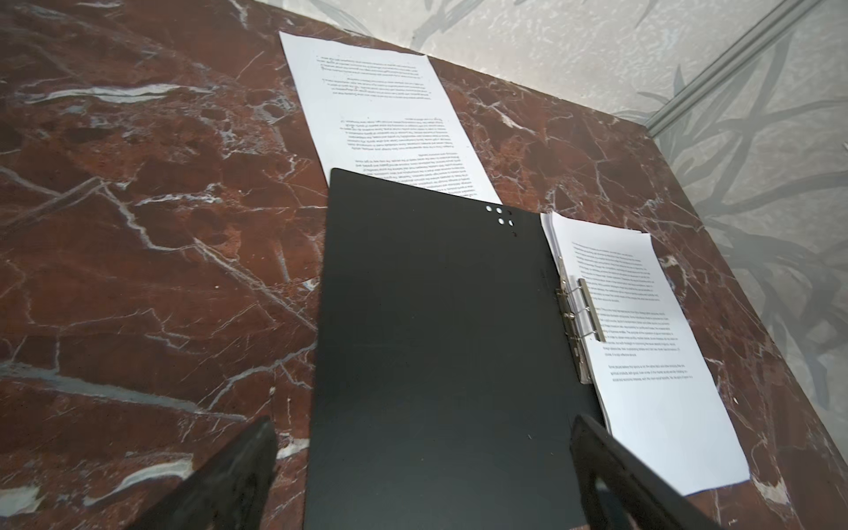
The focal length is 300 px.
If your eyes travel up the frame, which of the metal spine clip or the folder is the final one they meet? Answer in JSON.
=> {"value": "the metal spine clip"}
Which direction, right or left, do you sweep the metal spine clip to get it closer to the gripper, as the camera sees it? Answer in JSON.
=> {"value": "left"}
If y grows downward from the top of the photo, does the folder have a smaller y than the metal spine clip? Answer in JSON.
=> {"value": "no"}
